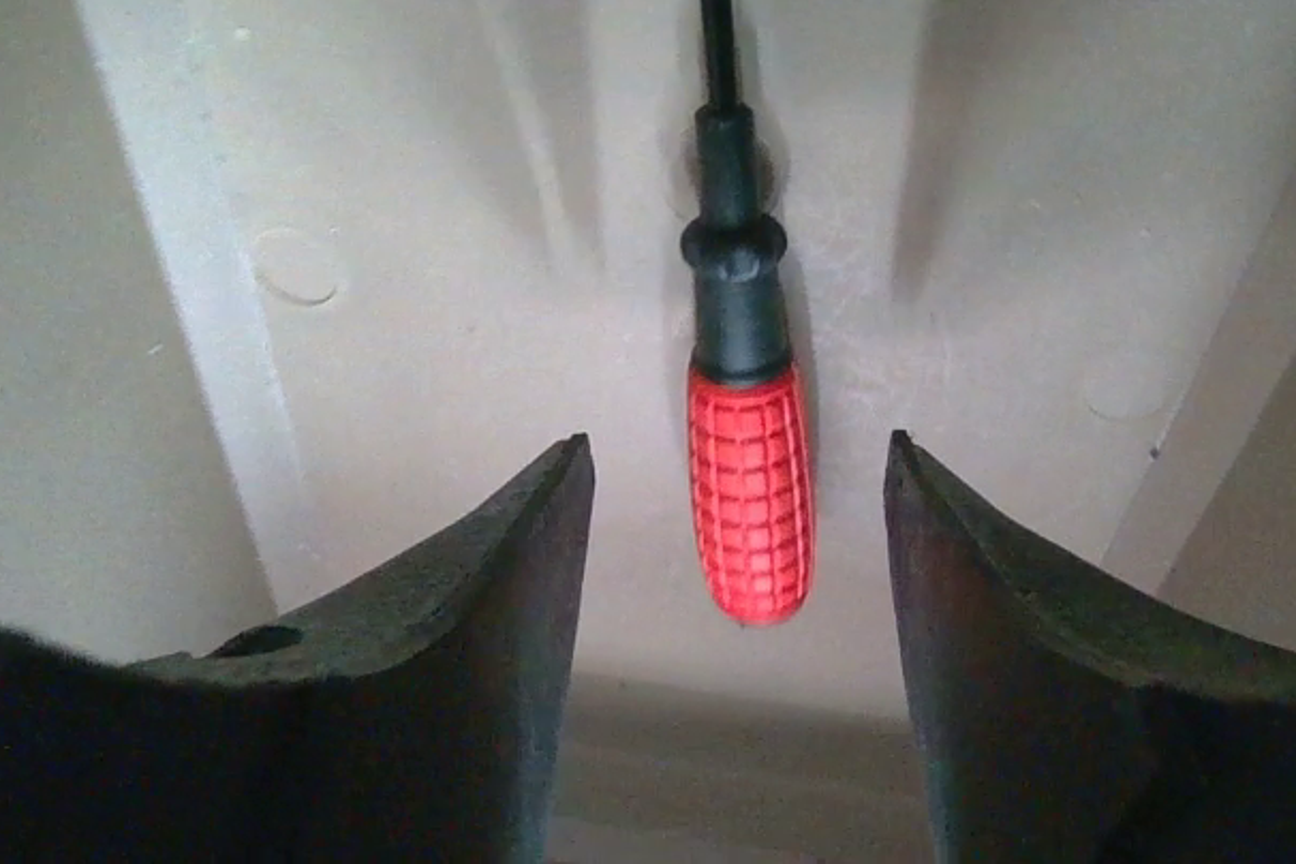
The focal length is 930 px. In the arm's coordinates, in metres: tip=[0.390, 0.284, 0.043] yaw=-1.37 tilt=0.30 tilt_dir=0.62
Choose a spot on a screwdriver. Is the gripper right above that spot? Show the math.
Screwdriver: pixel (749, 490)
Going straight down, the gripper lands at: (743, 427)
Gap right in the picture ~ 0.002 m
Gap up in the picture ~ -0.013 m
Picture right, in the arm's axes = (cos(yaw), sin(yaw)) = (cos(-1.37), sin(-1.37)) = (0.199, -0.980)
Picture up, in the arm's axes = (-sin(yaw), cos(yaw)) = (0.980, 0.199)
Move = gap right * picture right + gap up * picture up = 0.002 * (0.199, -0.980) + (-0.013) * (0.980, 0.199) = (-0.012, -0.005) m
Target = tip + move = (0.390, 0.284) + (-0.012, -0.005) = (0.378, 0.279) m
Length of the move = sqrt((-0.012)**2 + (-0.005)**2) = 0.013 m
Lined up (within 0.02 m)? 0.013 < 0.02, so yes
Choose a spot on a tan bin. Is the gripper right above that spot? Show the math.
Tan bin: pixel (390, 159)
Going straight down, the gripper lands at: (743, 427)
Gap right in the picture ~ -0.059 m
Gap up in the picture ~ 0.040 m
Picture right, in the arm's axes = (cos(yaw), sin(yaw)) = (cos(-1.37), sin(-1.37)) = (0.199, -0.980)
Picture up, in the arm's axes = (-sin(yaw), cos(yaw)) = (0.980, 0.199)
Move = gap right * picture right + gap up * picture up = -0.059 * (0.199, -0.980) + 0.040 * (0.980, 0.199) = (0.027, 0.066) m
Target = tip + move = (0.390, 0.284) + (0.027, 0.066) = (0.417, 0.350) m
Length of the move = sqrt(0.027**2 + 0.066**2) = 0.071 m
Lined up (within 0.02 m)? 0.071 >= 0.02, so no
